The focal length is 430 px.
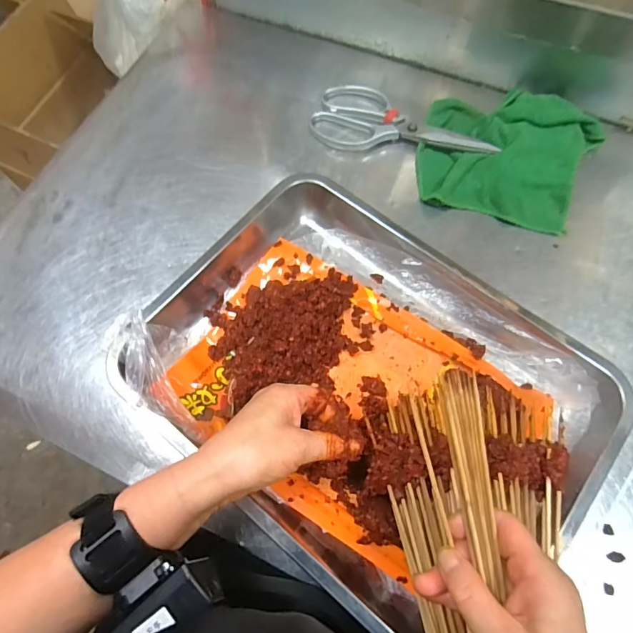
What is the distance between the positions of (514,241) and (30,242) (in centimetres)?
54.0

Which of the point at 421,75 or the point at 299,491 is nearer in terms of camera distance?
the point at 299,491

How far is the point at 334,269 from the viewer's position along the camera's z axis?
0.44 m

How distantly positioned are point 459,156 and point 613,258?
200mm

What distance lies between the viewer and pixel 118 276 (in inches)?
18.27

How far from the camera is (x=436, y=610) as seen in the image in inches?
11.35

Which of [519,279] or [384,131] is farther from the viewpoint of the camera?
[384,131]

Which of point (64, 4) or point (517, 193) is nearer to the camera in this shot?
point (517, 193)

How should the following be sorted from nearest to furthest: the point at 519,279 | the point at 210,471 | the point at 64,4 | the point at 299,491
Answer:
the point at 210,471, the point at 299,491, the point at 519,279, the point at 64,4

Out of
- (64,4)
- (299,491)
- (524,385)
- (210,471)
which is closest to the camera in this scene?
(210,471)

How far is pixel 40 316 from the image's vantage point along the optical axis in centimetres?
44.4

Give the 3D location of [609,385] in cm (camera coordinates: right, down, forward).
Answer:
(26.1, 6.1, 38.2)

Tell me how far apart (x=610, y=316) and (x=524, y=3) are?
1.297 feet

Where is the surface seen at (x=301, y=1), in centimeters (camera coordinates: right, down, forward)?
(-2.1, -42.0, 57.3)

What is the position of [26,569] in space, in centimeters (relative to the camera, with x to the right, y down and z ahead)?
(-16.6, 14.6, 24.7)

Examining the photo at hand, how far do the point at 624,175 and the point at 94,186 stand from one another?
24.22 inches

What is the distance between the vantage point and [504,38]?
510 mm

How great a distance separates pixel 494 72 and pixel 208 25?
0.43 m

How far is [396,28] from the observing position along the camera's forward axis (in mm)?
546

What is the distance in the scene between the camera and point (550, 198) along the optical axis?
18.73 inches

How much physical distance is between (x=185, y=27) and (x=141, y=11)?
0.07 metres

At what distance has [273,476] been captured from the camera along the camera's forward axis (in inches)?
11.08

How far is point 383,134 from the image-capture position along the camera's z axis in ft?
1.68
